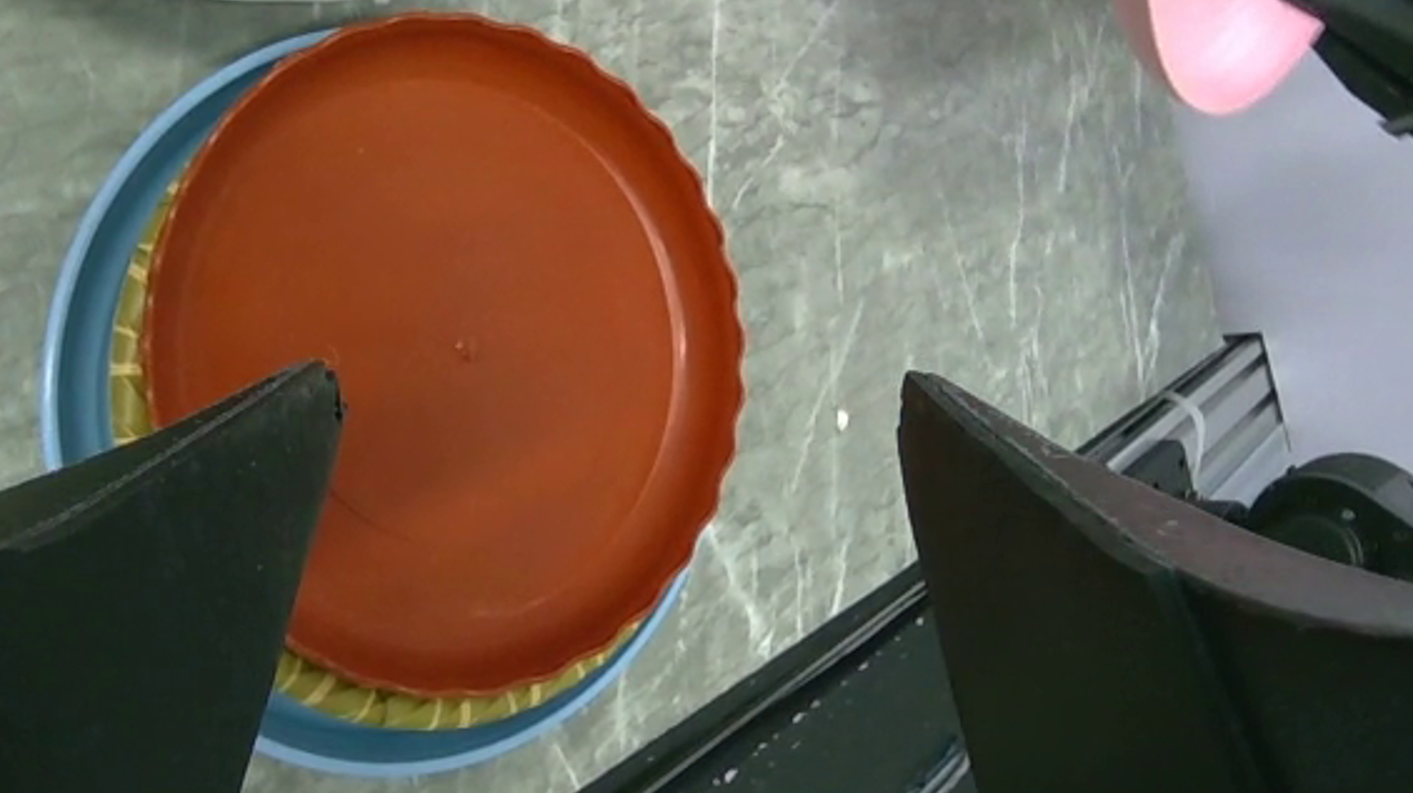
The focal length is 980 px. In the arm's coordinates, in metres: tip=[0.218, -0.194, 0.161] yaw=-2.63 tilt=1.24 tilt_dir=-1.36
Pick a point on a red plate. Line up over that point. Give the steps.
Red plate: pixel (443, 211)
Going straight down, the gripper lands at: (266, 440)
Offset right in the image ≈ 0.028 m
Offset up in the image ≈ 0.061 m
Image right, in the arm's axes = (cos(yaw), sin(yaw)) = (cos(-2.63), sin(-2.63)) = (-0.872, -0.490)
Image up, in the arm's axes = (-sin(yaw), cos(yaw)) = (0.490, -0.872)
Move = offset right × image right + offset up × image up = 0.028 × (-0.872, -0.490) + 0.061 × (0.490, -0.872) = (0.005, -0.067) m
Goal = tip + move = (0.218, -0.194) + (0.005, -0.067) = (0.223, -0.261) m
Length of the move = √(0.005² + (-0.067)²) = 0.067 m
Lined up before moving (within 0.02 m)? 0.067 ≥ 0.02, so no
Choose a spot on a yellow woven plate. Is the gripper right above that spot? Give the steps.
Yellow woven plate: pixel (303, 681)
Going straight down, the gripper lands at: (266, 440)
Offset right in the image ≈ 0.001 m
Offset up in the image ≈ -0.056 m
Image right, in the arm's axes = (cos(yaw), sin(yaw)) = (cos(-2.63), sin(-2.63)) = (-0.872, -0.490)
Image up, in the arm's axes = (-sin(yaw), cos(yaw)) = (0.490, -0.872)
Move = offset right × image right + offset up × image up = 0.001 × (-0.872, -0.490) + (-0.056) × (0.490, -0.872) = (-0.028, 0.048) m
Goal = tip + move = (0.218, -0.194) + (-0.028, 0.048) = (0.190, -0.146) m
Length of the move = √((-0.028)² + 0.048²) = 0.056 m
Lined up (within 0.02 m)? 0.056 ≥ 0.02, so no
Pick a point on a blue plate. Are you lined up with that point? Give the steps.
Blue plate: pixel (303, 736)
Going straight down, the gripper lands at: (266, 440)
Offset right in the image ≈ 0.007 m
Offset up in the image ≈ -0.071 m
Image right, in the arm's axes = (cos(yaw), sin(yaw)) = (cos(-2.63), sin(-2.63)) = (-0.872, -0.490)
Image up, in the arm's axes = (-sin(yaw), cos(yaw)) = (0.490, -0.872)
Move = offset right × image right + offset up × image up = 0.007 × (-0.872, -0.490) + (-0.071) × (0.490, -0.872) = (-0.041, 0.058) m
Goal = tip + move = (0.218, -0.194) + (-0.041, 0.058) = (0.177, -0.136) m
Length of the move = √((-0.041)² + 0.058²) = 0.071 m
Lined up (within 0.02 m)? 0.071 ≥ 0.02, so no
